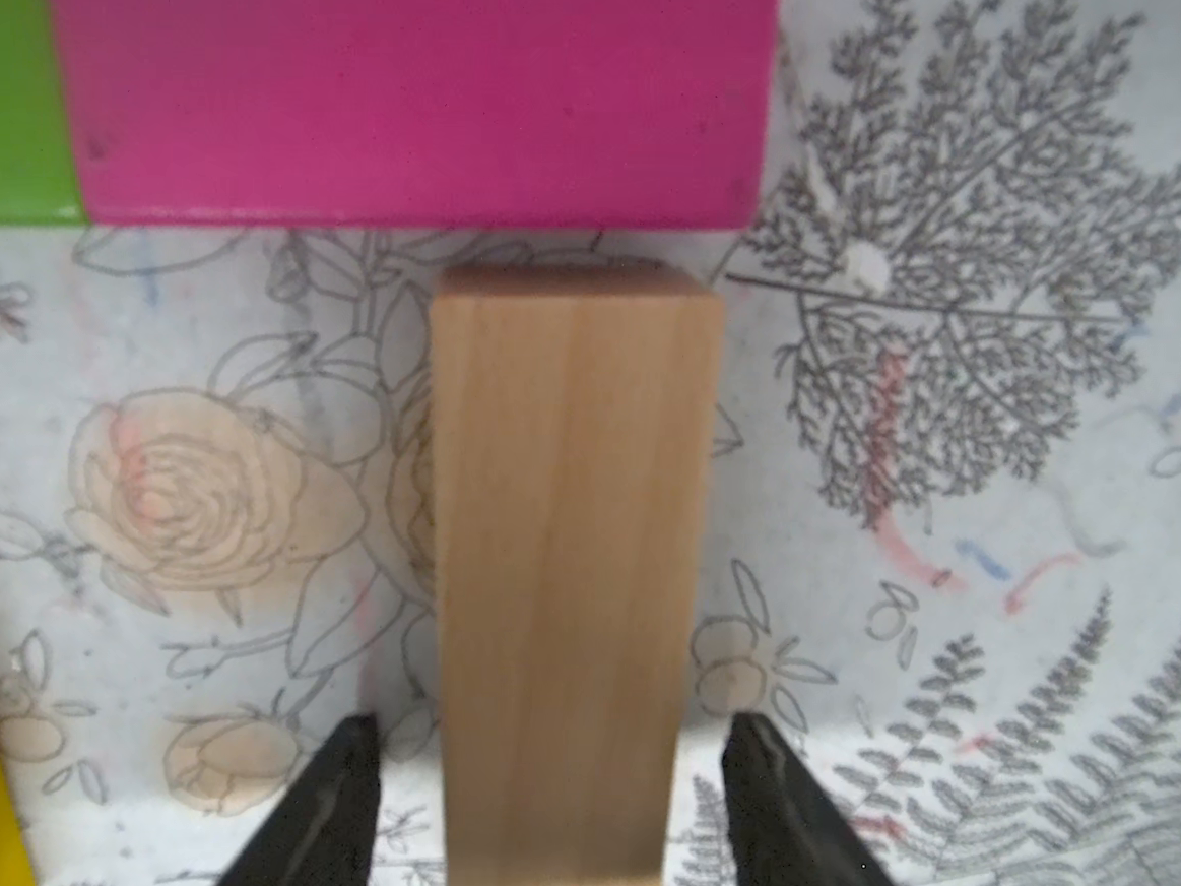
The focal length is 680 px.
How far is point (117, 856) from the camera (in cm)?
10.0
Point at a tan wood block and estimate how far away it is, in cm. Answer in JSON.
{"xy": [573, 357], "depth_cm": 6.8}
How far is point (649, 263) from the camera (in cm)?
8.0
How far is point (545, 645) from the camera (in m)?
0.078
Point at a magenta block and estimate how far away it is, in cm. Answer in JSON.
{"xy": [370, 30], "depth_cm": 5.7}
